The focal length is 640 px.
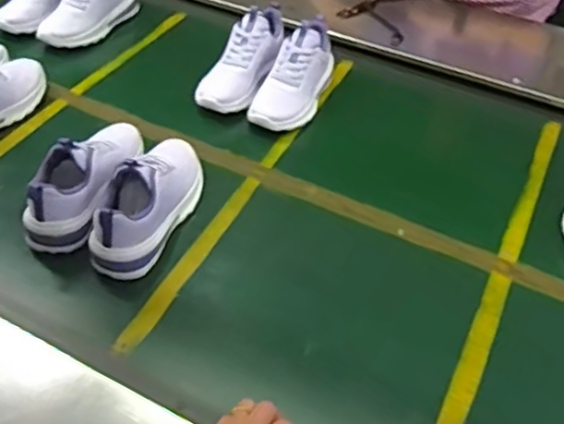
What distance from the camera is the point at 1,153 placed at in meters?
0.888

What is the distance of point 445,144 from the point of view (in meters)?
1.426

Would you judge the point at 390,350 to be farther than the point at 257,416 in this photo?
Yes

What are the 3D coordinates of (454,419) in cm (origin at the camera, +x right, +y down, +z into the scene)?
(17.3, 20.9, 66.0)

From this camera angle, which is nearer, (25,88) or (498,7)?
(25,88)

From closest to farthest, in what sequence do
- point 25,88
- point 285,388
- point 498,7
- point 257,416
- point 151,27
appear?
point 257,416 < point 285,388 < point 25,88 < point 151,27 < point 498,7

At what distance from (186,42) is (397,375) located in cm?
77.6

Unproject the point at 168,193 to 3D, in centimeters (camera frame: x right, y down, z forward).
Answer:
(-13.8, -2.3, 77.6)

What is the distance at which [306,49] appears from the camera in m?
0.984

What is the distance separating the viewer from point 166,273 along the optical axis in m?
0.775

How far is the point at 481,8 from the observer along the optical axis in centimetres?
140.0

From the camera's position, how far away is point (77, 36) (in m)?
1.079

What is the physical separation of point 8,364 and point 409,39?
114.2cm

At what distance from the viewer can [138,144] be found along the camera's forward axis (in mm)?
882

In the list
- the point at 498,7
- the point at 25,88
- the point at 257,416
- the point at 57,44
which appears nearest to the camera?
the point at 257,416

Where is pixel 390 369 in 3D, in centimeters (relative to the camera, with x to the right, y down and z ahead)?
(11.7, 17.0, 70.9)

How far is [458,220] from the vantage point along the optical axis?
1438 millimetres

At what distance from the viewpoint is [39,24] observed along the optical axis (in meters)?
1.075

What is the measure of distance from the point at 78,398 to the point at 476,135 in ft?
3.524

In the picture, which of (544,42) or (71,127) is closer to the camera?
(71,127)

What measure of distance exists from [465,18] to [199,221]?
0.890 metres

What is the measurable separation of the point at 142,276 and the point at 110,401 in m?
0.195

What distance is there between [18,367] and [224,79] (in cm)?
54.4
